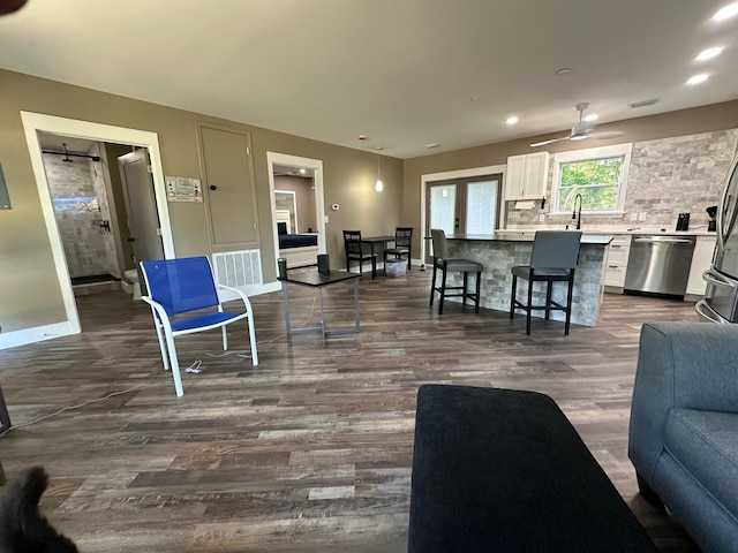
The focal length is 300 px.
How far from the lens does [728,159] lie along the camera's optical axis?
3818 millimetres

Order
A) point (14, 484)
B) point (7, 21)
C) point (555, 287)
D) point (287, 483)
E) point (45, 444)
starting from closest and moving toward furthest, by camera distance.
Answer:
point (14, 484)
point (287, 483)
point (45, 444)
point (7, 21)
point (555, 287)

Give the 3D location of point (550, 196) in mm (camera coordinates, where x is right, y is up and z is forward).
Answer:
(3236, 1428, 5281)

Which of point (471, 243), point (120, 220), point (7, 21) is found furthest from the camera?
point (120, 220)

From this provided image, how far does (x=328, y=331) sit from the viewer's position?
313cm

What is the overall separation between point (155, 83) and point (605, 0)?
4010 millimetres

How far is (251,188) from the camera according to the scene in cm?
463

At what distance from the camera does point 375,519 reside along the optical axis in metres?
1.18

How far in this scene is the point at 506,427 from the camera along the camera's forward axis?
37.7 inches

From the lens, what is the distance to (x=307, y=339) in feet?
9.79

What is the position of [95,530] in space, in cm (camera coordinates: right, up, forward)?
(-106, -99, 115)

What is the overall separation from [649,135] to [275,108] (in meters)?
5.36

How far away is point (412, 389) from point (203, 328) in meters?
1.57

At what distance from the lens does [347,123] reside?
4562 millimetres

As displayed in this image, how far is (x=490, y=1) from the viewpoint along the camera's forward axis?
6.61 ft

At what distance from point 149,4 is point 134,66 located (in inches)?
42.8

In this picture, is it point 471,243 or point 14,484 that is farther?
point 471,243

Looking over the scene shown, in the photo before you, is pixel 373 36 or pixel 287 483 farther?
pixel 373 36

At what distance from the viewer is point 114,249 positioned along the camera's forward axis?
547 cm

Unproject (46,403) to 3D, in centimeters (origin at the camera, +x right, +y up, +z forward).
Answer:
(-215, -85, 198)

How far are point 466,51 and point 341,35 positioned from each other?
43.4 inches

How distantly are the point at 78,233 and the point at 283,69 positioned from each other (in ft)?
18.2
